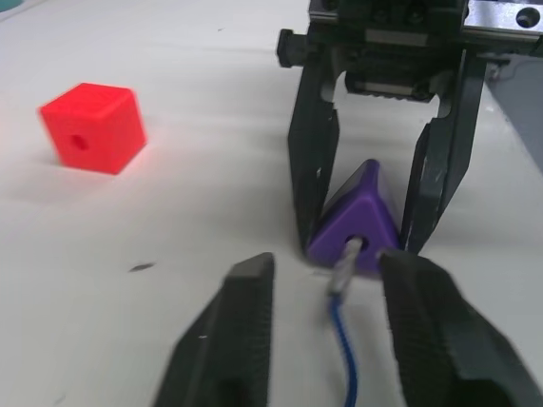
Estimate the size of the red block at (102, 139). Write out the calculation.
True size ≈ 4.1 cm
Edges: (78, 85), (117, 173)
Size in the image = √((117 − 78)² + (173 − 85)²) = 96 px
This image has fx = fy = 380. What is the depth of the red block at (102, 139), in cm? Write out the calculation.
Depth = focal length × true size ÷ size in the image = 380 × 4.1 ÷ 96 = 16.2 cm
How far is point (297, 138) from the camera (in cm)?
13.0
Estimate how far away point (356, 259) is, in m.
0.126
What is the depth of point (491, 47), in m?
0.119
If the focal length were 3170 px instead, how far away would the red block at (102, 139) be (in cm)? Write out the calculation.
Depth = focal length × true size ÷ size in the image = 3170 × 4.1 ÷ 96 = 135.4 cm
